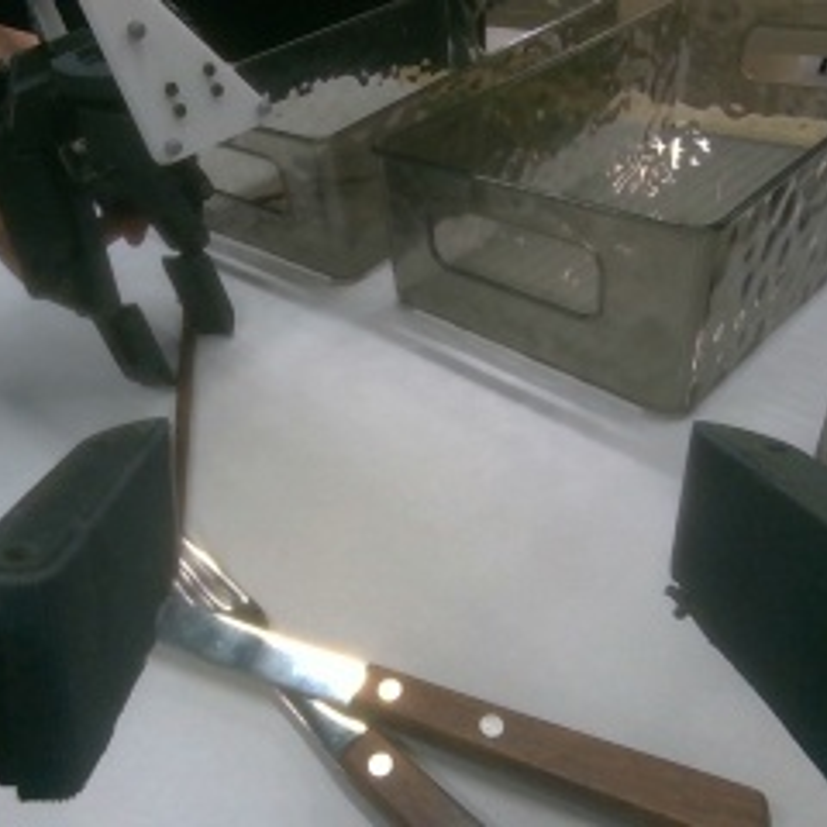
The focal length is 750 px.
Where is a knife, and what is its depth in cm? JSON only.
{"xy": [625, 780], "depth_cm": 17.2}
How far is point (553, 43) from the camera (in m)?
0.422
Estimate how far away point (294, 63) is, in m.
0.485
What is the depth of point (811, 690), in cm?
7.9
